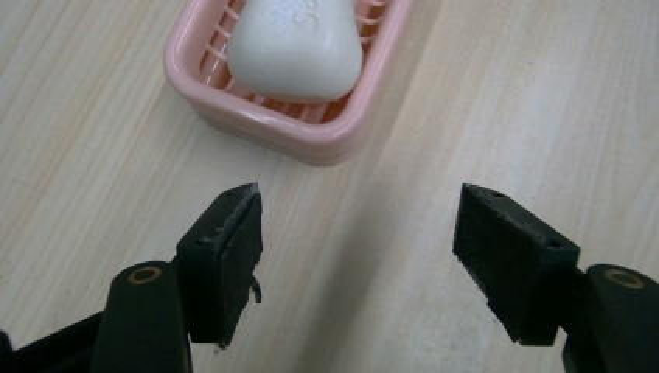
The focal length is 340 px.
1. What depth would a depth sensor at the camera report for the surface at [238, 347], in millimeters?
147 millimeters.
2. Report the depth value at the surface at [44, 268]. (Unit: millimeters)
152 millimeters.
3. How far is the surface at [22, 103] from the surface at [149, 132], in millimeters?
66 millimeters.
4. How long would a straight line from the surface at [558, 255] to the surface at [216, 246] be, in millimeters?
68 millimeters.
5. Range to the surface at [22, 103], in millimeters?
163 millimeters.
